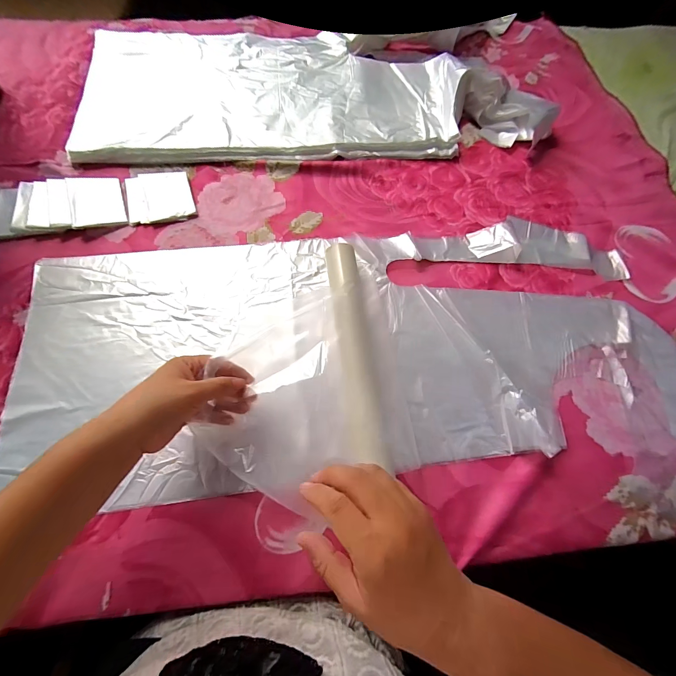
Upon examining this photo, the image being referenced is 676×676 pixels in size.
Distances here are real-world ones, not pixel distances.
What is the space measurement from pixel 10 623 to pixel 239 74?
2.442ft

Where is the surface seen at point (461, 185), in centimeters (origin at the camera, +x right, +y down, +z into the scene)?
(19.4, -23.9, 49.4)

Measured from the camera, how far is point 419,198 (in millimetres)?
479

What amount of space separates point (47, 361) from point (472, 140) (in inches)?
26.76

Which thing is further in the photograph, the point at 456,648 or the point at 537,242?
the point at 537,242

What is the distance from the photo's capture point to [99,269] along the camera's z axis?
0.407 metres

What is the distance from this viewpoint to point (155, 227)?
436mm

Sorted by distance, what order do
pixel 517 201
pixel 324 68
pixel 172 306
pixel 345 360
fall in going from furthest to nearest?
pixel 324 68 → pixel 517 201 → pixel 172 306 → pixel 345 360

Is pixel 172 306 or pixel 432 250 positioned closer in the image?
pixel 172 306

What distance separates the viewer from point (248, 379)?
0.316m

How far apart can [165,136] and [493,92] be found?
0.523m

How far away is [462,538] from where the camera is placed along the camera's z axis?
31.6cm

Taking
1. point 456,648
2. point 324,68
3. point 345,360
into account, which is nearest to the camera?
point 456,648

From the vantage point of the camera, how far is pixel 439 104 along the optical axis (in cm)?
52.4

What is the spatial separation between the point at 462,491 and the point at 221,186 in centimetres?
51.1

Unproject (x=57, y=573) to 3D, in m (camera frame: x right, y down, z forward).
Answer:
(-0.257, 0.216, 0.288)

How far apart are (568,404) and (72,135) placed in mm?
755

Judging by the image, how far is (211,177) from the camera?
1.549ft

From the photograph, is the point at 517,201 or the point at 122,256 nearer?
the point at 122,256

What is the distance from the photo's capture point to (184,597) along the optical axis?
0.977 feet

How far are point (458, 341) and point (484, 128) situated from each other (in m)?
0.401

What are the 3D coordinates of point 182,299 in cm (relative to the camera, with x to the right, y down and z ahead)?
(-19.9, -4.9, 40.2)

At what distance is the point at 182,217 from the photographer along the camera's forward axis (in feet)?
1.443
